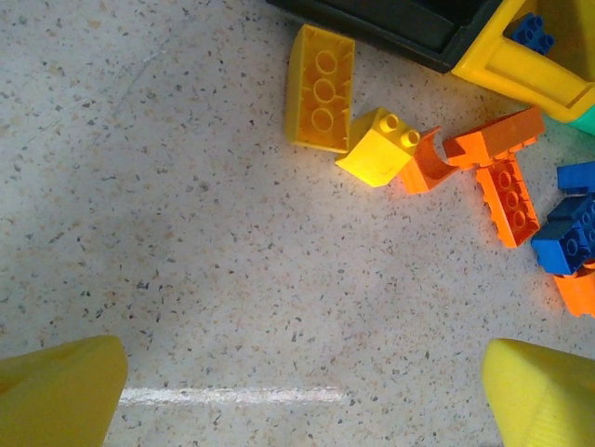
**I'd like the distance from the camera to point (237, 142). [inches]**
roughly 7.7 in

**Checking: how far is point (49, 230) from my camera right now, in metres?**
roughly 0.160 m

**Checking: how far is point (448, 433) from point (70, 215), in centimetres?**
roughly 27.0 cm

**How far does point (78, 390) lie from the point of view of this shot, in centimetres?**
roughly 7.6 cm

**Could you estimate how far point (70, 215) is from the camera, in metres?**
roughly 0.163 m

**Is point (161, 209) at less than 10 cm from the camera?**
nope

